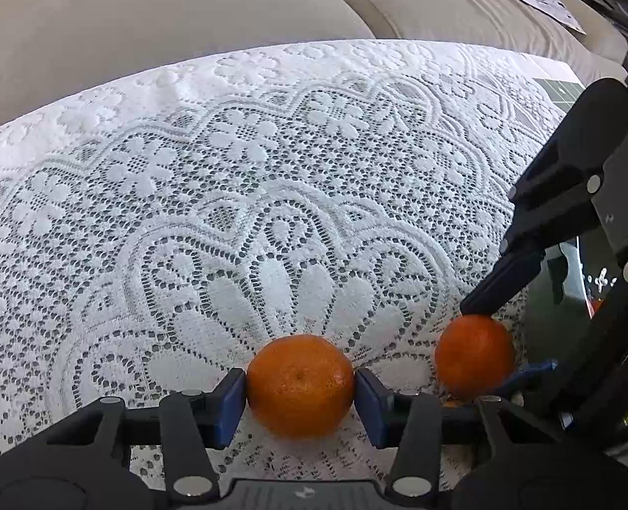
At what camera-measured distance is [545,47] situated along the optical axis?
21.84 inches

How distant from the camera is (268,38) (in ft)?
1.114

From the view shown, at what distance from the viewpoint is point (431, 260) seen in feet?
0.741

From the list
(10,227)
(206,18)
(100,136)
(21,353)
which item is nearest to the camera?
(21,353)

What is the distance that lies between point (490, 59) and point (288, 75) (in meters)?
0.294

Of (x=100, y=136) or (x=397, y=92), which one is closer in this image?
(x=100, y=136)

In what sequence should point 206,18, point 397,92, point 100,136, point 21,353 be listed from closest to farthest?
point 21,353 → point 100,136 → point 397,92 → point 206,18

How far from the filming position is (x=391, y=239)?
228 millimetres

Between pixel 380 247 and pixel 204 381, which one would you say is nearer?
pixel 204 381

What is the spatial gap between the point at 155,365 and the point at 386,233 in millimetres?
154

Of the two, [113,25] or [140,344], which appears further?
[113,25]

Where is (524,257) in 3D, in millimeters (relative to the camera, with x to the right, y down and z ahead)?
(92, -1, 146)

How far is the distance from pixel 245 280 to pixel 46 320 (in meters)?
0.118

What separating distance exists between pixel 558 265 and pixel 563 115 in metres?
0.367

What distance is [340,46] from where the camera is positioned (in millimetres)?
338

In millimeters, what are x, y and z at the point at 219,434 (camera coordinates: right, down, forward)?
(-28, 53, 99)

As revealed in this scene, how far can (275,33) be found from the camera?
0.347 m

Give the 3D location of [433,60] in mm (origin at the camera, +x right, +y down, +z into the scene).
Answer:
(133, -219, 361)

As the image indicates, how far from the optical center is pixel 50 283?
0.178 m

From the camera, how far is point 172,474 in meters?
0.057

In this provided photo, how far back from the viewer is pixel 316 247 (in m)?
0.217

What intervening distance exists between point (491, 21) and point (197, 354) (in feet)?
2.201

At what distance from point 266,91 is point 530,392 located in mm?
272
